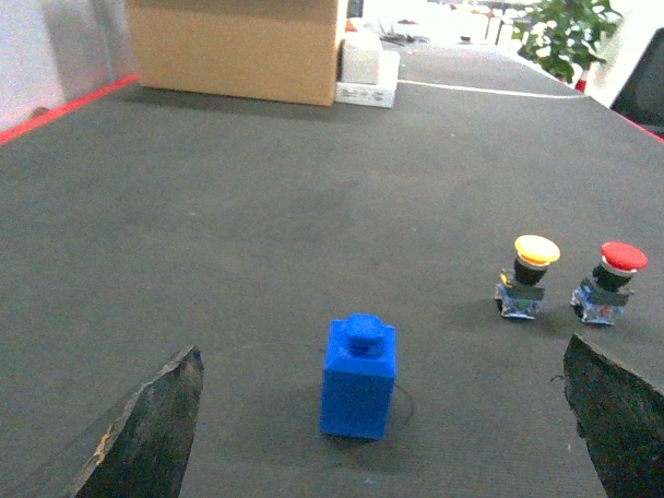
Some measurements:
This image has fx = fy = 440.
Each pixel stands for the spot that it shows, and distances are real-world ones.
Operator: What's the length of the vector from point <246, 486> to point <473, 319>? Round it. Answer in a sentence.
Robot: It's about 10 inches.
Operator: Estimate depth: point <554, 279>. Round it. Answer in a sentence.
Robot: The depth is 19 inches.
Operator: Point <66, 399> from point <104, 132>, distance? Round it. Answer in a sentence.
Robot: It comes to 24 inches.
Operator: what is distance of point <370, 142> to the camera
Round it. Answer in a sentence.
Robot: I'd say 34 inches.
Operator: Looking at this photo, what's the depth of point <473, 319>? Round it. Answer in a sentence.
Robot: That's 17 inches.
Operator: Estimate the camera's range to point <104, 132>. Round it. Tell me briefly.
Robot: 31 inches or so.
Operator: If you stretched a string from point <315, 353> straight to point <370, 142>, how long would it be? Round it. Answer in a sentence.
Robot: They're about 22 inches apart.
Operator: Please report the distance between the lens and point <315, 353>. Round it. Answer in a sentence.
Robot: The depth is 15 inches.
